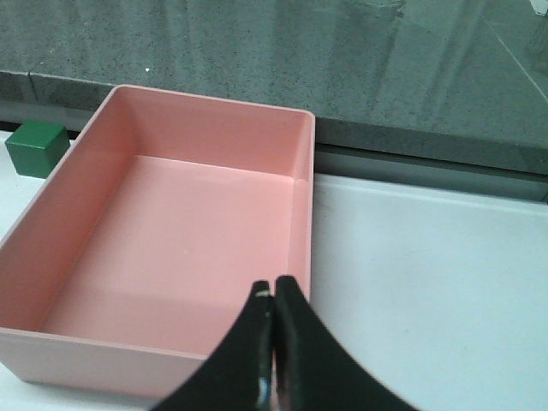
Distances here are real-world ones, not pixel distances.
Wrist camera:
Prompt: Quick check: how far is point (384,27) from point (403,386)? A rough figure will do. Answer in a sentence.
Response: The distance from point (384,27) to point (403,386) is 24 inches.

Prompt: Quick sanity check: point (146,248) more than 10 inches out from the camera? Reply YES or NO.
Response: YES

Prompt: depth from camera for point (521,153)
A rough figure will do. Answer in a sentence.
Response: The camera is separated from point (521,153) by 21 inches.

Prompt: Depth to point (403,386), please. A rough figure will do. Answer in a sentence.
Response: The camera sees point (403,386) at a depth of 15 inches.

Prompt: How much distance separates the camera from point (183,223)? A rough figure will do. Answer in a sentence.
Response: Point (183,223) has a depth from the camera of 19 inches.

Prompt: distance from point (514,270) to point (521,153)? A rough figure will do. Answer in a sentence.
Response: The estimated distance from point (521,153) to point (514,270) is 6 inches.

Prompt: Could you work out the distance between point (183,223) and point (146,248)? A rough figure will do. Answer in a sentence.
Response: As the crow flies, point (183,223) to point (146,248) is 2 inches.

Prompt: Next: depth of point (384,27) minus depth of point (514,270). A rough figure will do. Answer in a sentence.
Response: Seen from the camera, point (384,27) lies further off than point (514,270) by about 10 inches.

